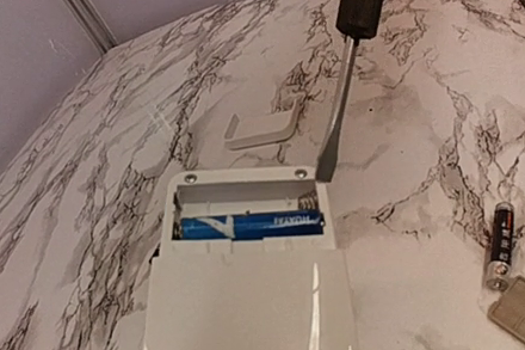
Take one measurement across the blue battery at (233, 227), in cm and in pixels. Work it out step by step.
Real size ≈ 4.3 cm
Endpoints: (180, 231), (323, 222)
Apparent size = √((323 - 180)² + (231 - 222)²) = 143 px
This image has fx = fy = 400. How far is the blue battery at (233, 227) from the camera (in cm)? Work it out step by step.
Distance from the camera = focal length × real size / apparent size = 400 × 4.3 / 143 = 12.0 cm
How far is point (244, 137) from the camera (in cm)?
29.8
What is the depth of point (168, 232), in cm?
11.9
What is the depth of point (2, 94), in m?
0.592
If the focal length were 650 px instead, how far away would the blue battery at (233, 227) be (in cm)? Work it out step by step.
Distance from the camera = focal length × real size / apparent size = 650 × 4.3 / 143 = 19.5 cm
